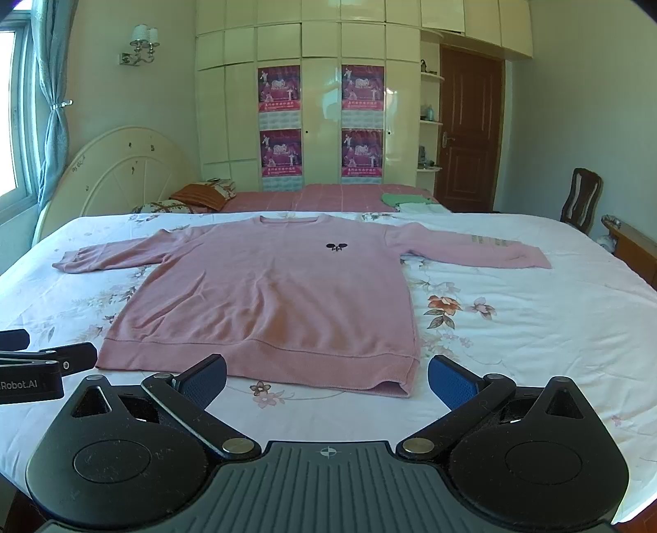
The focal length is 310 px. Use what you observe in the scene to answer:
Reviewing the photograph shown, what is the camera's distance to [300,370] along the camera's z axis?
0.275m

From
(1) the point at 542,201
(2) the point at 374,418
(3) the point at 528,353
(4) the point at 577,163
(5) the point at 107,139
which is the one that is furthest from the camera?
(1) the point at 542,201

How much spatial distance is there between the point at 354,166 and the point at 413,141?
60.9 centimetres

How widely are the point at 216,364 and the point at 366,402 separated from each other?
0.161 metres

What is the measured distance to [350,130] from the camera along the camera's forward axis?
252.0cm

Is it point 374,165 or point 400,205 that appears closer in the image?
point 400,205

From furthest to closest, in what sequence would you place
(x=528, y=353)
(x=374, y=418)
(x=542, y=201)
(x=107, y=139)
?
(x=542, y=201) → (x=107, y=139) → (x=528, y=353) → (x=374, y=418)

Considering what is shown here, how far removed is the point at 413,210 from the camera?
1.615 meters

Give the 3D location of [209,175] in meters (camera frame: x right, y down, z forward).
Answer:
(-1.140, -1.034, 2.643)

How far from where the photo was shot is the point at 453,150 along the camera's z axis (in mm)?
2995

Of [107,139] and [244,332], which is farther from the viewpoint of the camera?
[107,139]

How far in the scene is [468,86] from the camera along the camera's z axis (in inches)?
103.15

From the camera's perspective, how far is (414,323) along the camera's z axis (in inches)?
13.30

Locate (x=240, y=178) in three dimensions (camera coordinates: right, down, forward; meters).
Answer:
(-0.832, -0.989, 2.686)

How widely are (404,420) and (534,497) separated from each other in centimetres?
20.4

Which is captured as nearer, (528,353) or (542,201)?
(528,353)

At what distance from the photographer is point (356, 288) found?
15.98 inches

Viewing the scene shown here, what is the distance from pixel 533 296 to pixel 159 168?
7.359 ft

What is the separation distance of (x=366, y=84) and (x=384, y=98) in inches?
8.25

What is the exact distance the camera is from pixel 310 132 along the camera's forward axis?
2514 mm

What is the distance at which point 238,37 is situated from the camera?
1.994 m

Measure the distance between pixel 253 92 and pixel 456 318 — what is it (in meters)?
2.745

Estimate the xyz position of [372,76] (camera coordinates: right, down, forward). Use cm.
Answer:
(37.7, -184.7, 226.2)
